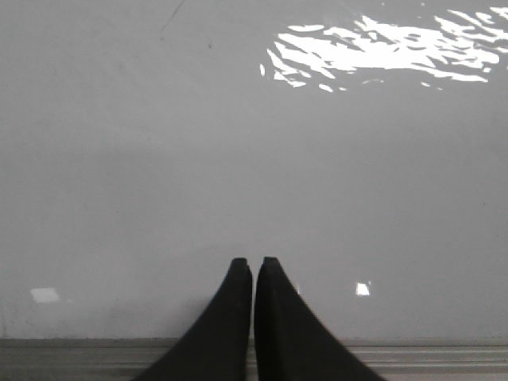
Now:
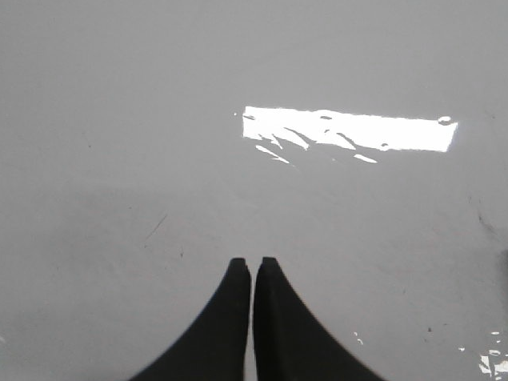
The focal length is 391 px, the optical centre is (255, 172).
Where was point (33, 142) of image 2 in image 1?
out of view
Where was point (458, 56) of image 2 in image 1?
out of view
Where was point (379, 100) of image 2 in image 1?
out of view
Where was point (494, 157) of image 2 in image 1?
out of view
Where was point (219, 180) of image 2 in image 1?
out of view
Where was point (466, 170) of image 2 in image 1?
out of view
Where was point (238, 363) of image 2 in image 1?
on the gripper
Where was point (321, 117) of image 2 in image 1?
out of view
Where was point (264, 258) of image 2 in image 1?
on the gripper
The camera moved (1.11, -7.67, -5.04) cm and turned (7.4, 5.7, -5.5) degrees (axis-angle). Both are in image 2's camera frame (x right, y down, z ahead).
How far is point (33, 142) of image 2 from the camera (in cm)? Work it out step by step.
Same point in image 1: out of view, so can't triangulate
Depth ~ 23.2 cm
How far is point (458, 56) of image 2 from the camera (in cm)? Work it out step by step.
Same point in image 1: out of view, so can't triangulate
Depth ~ 27.4 cm
